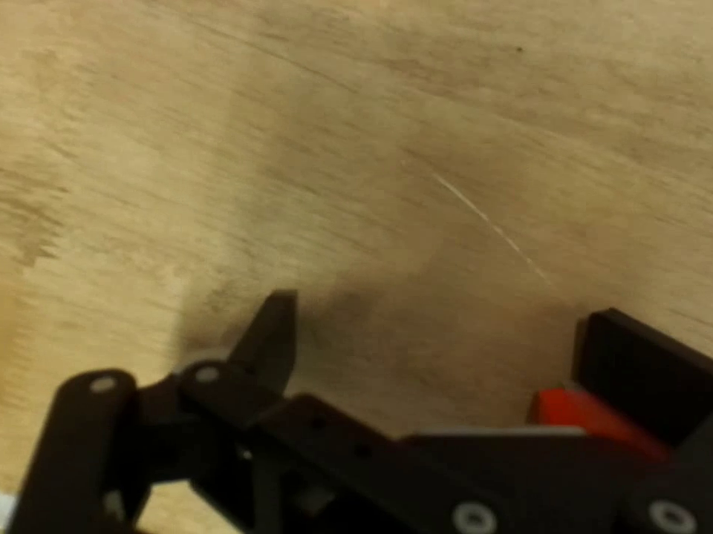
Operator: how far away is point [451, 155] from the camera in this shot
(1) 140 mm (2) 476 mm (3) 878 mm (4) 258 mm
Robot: 1
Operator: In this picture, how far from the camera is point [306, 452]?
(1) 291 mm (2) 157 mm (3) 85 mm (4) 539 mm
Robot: 3
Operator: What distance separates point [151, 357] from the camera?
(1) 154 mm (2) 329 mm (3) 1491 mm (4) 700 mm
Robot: 1
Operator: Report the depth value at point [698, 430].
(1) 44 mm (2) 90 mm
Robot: 2
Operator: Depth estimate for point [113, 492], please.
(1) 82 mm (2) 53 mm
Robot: 1
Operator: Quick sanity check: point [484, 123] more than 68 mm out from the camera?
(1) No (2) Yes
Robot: 2
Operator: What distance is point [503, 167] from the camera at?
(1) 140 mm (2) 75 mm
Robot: 1
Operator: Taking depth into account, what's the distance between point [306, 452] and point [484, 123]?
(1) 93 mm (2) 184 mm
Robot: 1
